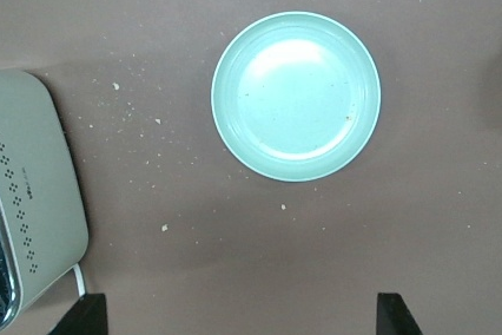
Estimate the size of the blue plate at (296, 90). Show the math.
Real size ≈ 19.9 cm
Opposite edges: (295, 12), (295, 181)
Size in the image = 181 − 12 = 169 px
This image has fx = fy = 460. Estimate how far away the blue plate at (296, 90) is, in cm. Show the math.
Distance from the camera = focal length × real size / size in the image = 460 × 19.9 / 169 = 54.2 cm
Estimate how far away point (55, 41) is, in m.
0.546
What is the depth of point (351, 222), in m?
0.575
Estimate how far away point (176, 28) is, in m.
0.546
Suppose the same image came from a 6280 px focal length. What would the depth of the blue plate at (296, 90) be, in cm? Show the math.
Distance from the camera = focal length × real size / size in the image = 6280 × 19.9 / 169 = 739.5 cm
